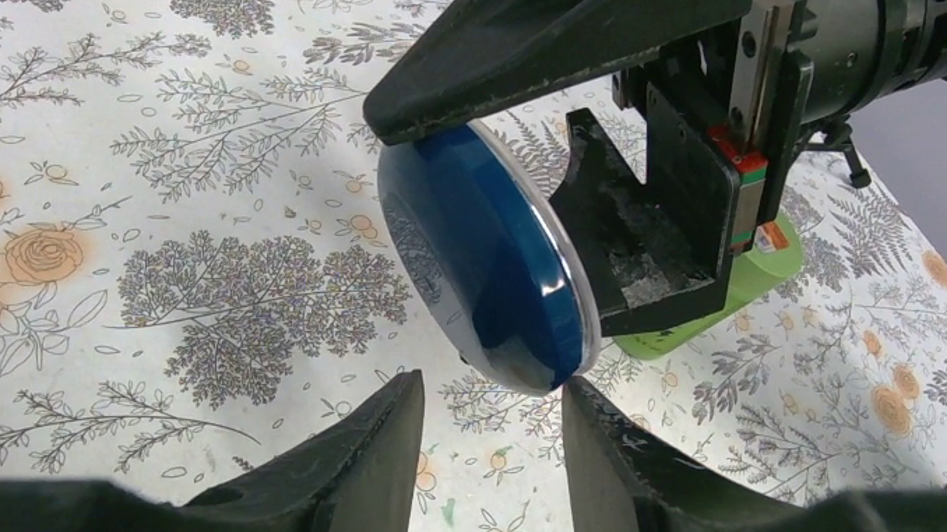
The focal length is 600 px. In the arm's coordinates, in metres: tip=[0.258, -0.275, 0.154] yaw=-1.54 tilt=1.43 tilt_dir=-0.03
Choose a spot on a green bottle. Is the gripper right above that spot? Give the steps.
Green bottle: pixel (768, 263)
Where the gripper would land: (489, 387)
Gap right in the image ≈ 0.156 m
Gap up in the image ≈ 0.105 m
Image right, in the arm's axes = (cos(yaw), sin(yaw)) = (cos(-1.54), sin(-1.54)) = (0.031, -1.000)
Image up, in the arm's axes = (-sin(yaw), cos(yaw)) = (1.000, 0.031)
Move = gap right × image right + gap up × image up = 0.156 × (0.031, -1.000) + 0.105 × (1.000, 0.031) = (0.110, -0.153) m
Target = tip + move = (0.258, -0.275) + (0.110, -0.153) = (0.368, -0.428) m
Length of the move = √(0.110² + (-0.153)²) = 0.188 m
Lined up (within 0.02 m)? 0.188 ≥ 0.02, so no
